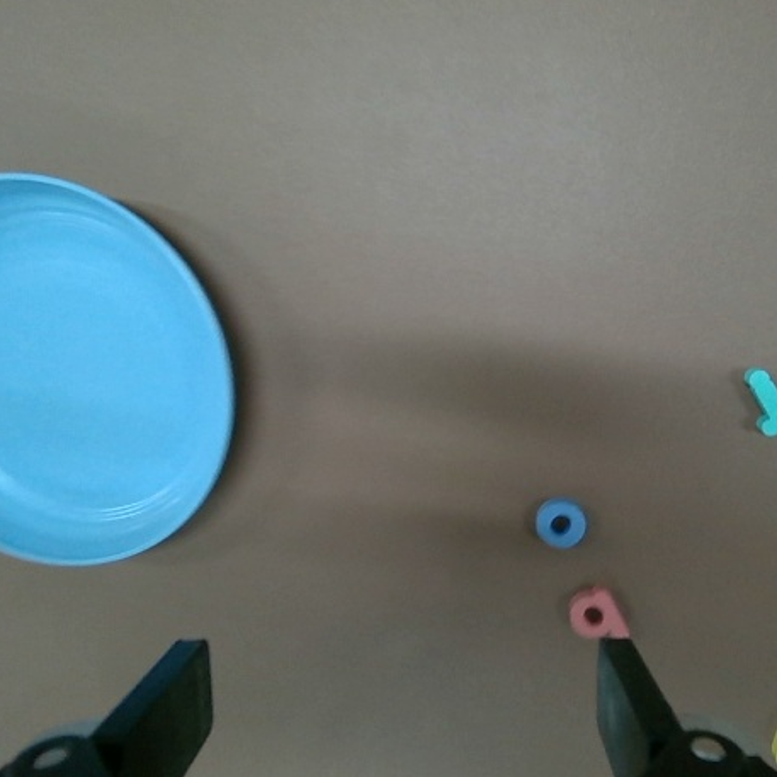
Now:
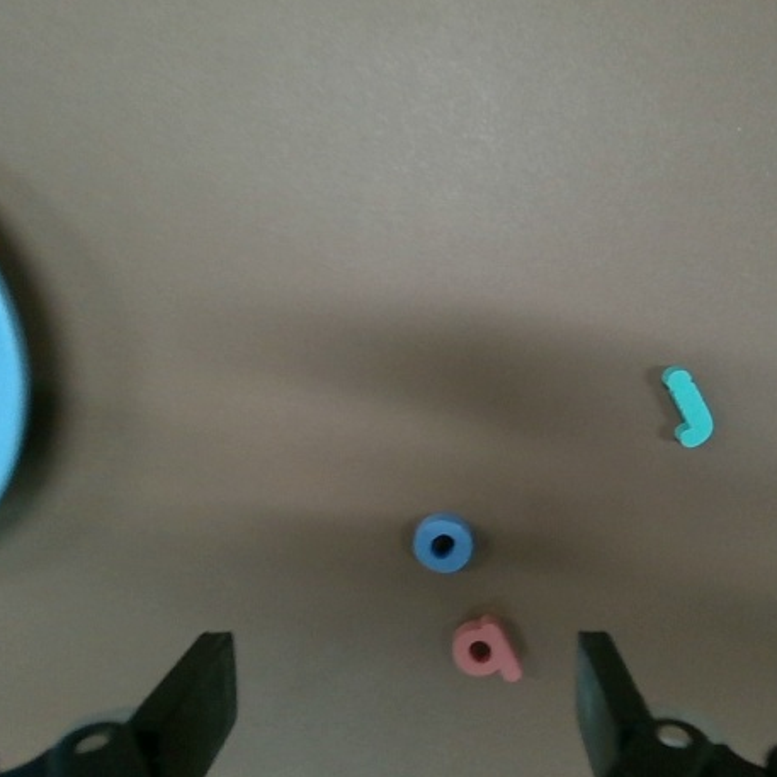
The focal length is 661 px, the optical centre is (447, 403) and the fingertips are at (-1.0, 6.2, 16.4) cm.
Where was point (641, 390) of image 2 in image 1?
[727, 389]
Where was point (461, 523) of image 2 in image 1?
[576, 505]
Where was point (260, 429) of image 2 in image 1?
[409, 431]
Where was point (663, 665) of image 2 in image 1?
[751, 625]
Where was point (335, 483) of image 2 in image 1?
[470, 474]
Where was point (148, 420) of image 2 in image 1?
[320, 426]
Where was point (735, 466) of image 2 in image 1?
out of view
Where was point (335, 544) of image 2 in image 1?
[470, 526]
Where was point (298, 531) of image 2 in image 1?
[438, 515]
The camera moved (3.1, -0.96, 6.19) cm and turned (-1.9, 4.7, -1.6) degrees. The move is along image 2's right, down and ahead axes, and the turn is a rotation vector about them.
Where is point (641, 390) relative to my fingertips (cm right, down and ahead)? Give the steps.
Same point in image 1: (727, 389)
Lens distortion: small, but there's too little parallax to triangulate reliably
Depth: about 26.9 cm
Right of the camera = (x - centre x) * depth / focal length = (641 - 447) * 26.9 / 661 = 7.9 cm
Down from the camera = (y - centre y) * depth / focal length = (390 - 403) * 26.9 / 661 = -0.5 cm
From the fingertips = (right, down, depth) - fingertips = (7.9, -0.5, 26.9) - (-1.0, 6.2, 16.4) = (8.9, -6.7, 10.5) cm
Between the fingers? no
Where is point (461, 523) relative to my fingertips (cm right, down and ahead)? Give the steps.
Same point in image 1: (576, 505)
Lens distortion: small
Without the rotation = (576, 505) rotated by (1.9, -4.7, 1.6) degrees = (517, 484)
Disparity in x = 517 - 461 = 56 px
Pixels from centre = 517 - 447 = 70 px
Depth = (focal length * move right - pixels from centre * move ahead) / disparity = (661 * 3.1 - 70 * 6.19) / 56 = (2049.1 - 433.3) / 56 = 1615.8 / 56 = 28.9 cm
Right of the camera = (x - centre x) * depth / focal length = (461 - 447) * 28.9 / 661 = 0.6 cm
Down from the camera = (y - centre y) * depth / focal length = (523 - 403) * 28.9 / 661 = 5.2 cm
From the fingertips = (right, down, depth) - fingertips = (0.6, 5.2, 28.9) - (-1.0, 6.2, 16.4) = (1.6, -1.0, 12.5) cm
Between the fingers? no
